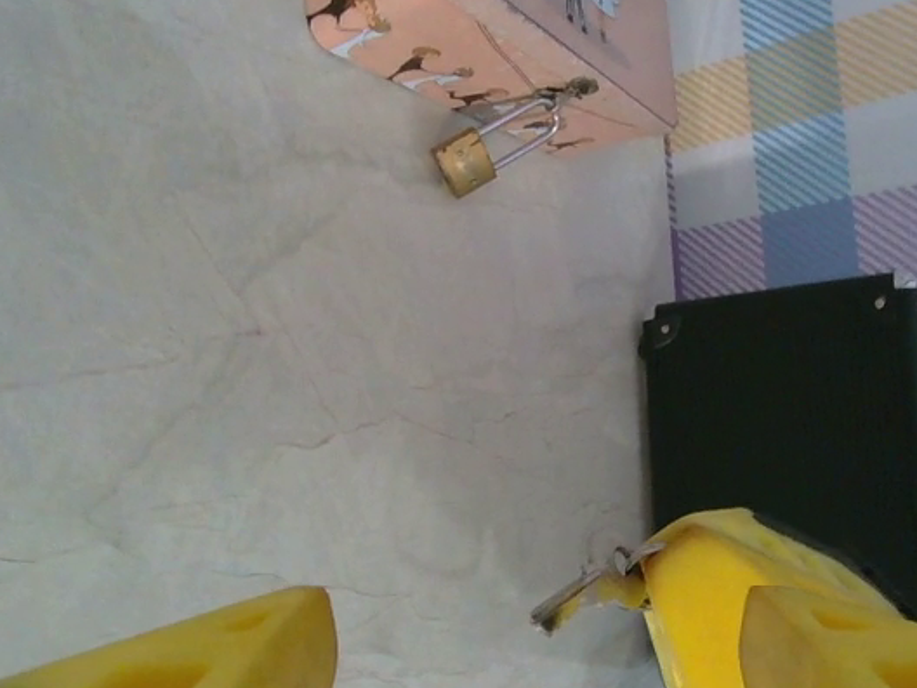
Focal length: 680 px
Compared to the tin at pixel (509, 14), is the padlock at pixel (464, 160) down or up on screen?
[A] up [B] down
[B]
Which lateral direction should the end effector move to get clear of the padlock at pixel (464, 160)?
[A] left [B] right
[B]
